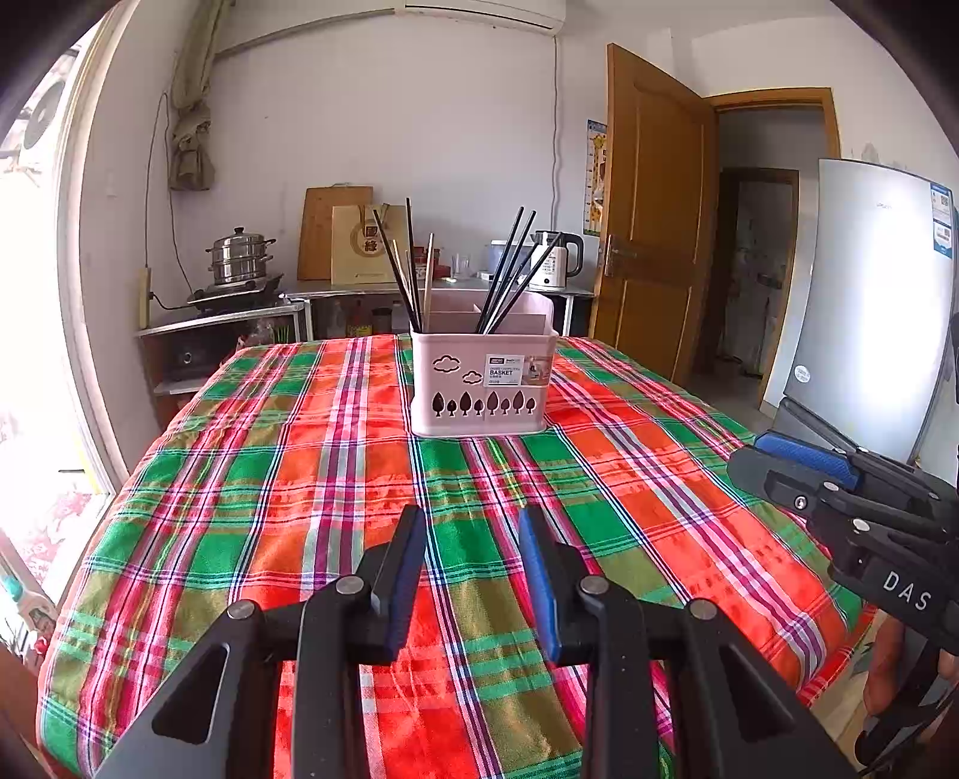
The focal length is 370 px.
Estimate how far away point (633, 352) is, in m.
1.631
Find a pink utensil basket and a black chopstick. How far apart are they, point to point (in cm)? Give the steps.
Pink utensil basket: pixel (464, 371), depth ≈ 35.8 cm
Black chopstick: pixel (414, 323), depth ≈ 34.3 cm
Offset in the image plane ≈ 6.7 cm
Depth offset = 35.8 − 34.3 = 1.5 cm
Straight-line distance = √(offset in the image plane² + depth offset²) = √(6.7² + 1.5²) = 6.9 cm
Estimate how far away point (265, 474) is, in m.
0.296
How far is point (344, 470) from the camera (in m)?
0.316
